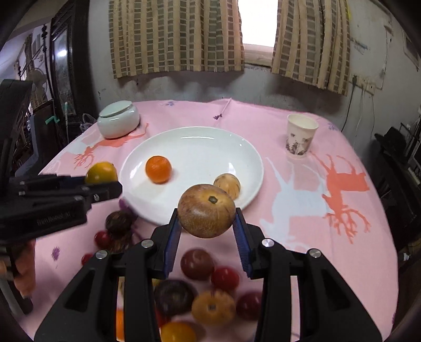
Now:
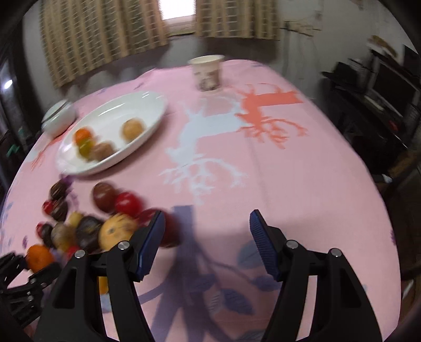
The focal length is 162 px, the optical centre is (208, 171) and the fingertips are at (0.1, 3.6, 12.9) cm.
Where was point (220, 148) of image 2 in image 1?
[309, 234]
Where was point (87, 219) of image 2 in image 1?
[173, 283]
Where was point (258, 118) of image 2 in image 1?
[339, 205]
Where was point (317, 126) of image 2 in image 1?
[377, 221]
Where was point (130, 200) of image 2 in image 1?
[231, 279]
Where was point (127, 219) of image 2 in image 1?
[229, 299]
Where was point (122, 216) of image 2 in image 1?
[224, 295]
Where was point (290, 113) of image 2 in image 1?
[361, 203]
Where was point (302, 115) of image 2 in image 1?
[369, 207]
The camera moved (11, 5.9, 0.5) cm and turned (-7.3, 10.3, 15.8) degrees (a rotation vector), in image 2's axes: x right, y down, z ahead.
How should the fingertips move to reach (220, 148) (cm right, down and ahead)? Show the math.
Same point in image 1: (309, 234)
Lens distortion: too large to triangulate
Depth by eye: about 22.0 cm
Right of the camera = (x - centre x) * depth / focal length = (220 - 208) * 22.0 / 162 = 1.6 cm
Down from the camera = (y - centre y) * depth / focal length = (148 - 171) * 22.0 / 162 = -3.1 cm
From the fingertips = (right, down, depth) - fingertips = (1.6, -3.1, 22.0) - (0.1, 3.6, 12.9) = (1.5, -6.7, 9.1) cm
Between the fingers? no
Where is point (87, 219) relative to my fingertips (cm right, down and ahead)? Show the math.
Same point in image 1: (173, 283)
Lens distortion: too large to triangulate
Depth by eye: about 14.6 cm
Right of the camera: about -14.3 cm
Down from the camera: about 5.6 cm
From the fingertips = (right, down, depth) - fingertips = (-14.3, 5.6, 14.6) - (0.1, 3.6, 12.9) = (-14.4, 2.0, 1.7) cm
Between the fingers? no
